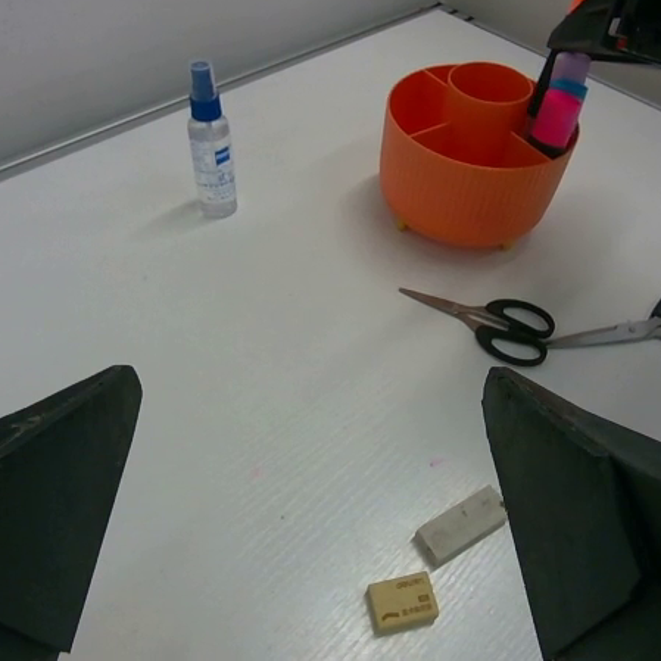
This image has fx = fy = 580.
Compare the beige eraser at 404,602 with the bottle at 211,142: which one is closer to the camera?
beige eraser
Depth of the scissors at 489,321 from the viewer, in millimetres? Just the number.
425
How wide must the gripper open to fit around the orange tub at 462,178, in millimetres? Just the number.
134
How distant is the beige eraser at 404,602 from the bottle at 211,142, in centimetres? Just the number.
33.6
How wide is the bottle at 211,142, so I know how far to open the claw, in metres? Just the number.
0.029
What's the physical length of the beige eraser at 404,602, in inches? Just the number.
1.3
